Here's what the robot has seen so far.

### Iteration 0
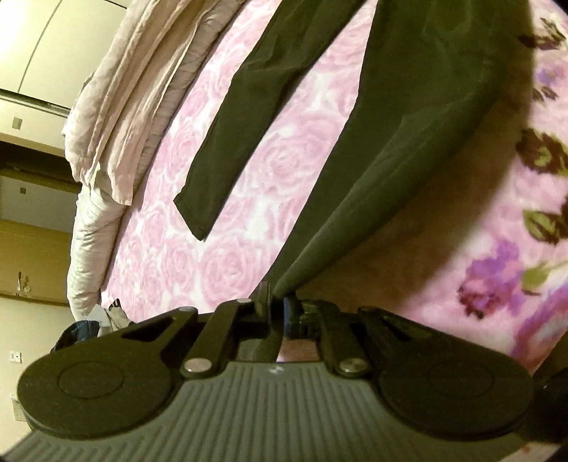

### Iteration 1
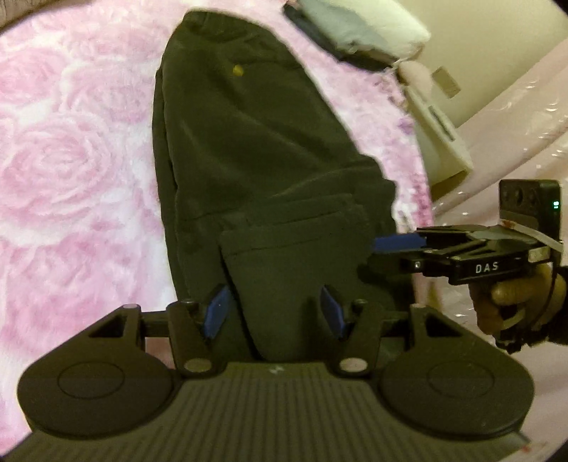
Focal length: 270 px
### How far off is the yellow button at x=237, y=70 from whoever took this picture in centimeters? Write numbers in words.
twenty-seven centimetres

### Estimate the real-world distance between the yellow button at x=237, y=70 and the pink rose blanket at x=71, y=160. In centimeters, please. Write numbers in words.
twenty-one centimetres

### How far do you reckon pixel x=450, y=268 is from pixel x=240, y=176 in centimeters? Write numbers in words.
eighteen centimetres

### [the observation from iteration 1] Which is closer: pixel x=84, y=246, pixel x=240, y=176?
pixel x=84, y=246

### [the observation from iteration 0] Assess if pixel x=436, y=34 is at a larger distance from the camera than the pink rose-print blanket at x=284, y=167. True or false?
false

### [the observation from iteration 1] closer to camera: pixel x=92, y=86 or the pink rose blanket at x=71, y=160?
the pink rose blanket at x=71, y=160

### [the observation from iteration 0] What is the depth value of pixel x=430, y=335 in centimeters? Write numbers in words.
seven centimetres

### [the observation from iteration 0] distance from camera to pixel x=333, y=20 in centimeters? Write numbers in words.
twenty-seven centimetres

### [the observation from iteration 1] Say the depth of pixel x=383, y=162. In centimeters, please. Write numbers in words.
thirty-eight centimetres

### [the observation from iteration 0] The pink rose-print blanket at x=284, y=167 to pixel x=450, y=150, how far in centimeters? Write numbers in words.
nineteen centimetres

